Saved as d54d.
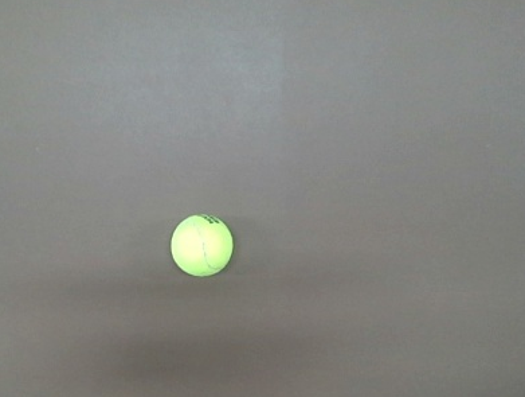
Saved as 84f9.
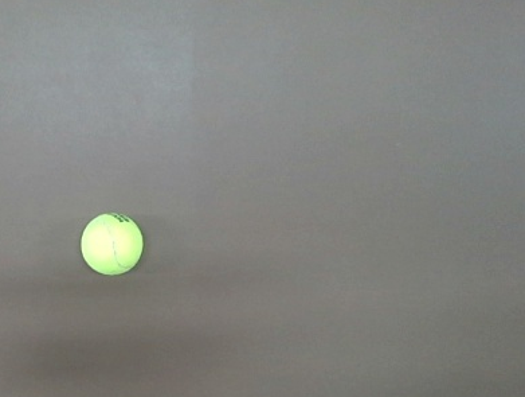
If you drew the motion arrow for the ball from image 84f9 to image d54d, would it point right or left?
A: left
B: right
B
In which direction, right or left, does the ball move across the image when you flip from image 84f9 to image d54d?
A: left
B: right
B
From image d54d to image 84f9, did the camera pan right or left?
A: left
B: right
B
